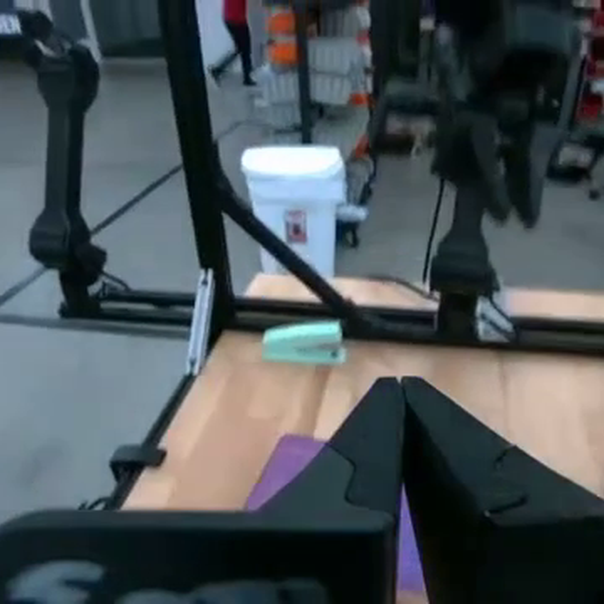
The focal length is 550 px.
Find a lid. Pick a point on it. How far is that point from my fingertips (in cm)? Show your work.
Where the fingertips would meet: pixel (396, 398), depth ≈ 10.9 cm
Lid: pixel (269, 161), depth ≈ 230.6 cm
Ahead = object depth - fingertip depth = 230.6 - 10.9 = 219.7 cm
Right of the fingertips ≈ -32.7 cm
Down from the fingertips ≈ -63.0 cm
Distance = √(ahead² + right² + down²) = √(219.7² + (-32.7)² + (-63.0)²) = 230.9 cm
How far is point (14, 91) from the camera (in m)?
5.426
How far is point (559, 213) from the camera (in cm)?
328.2
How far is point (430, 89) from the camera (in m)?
0.383
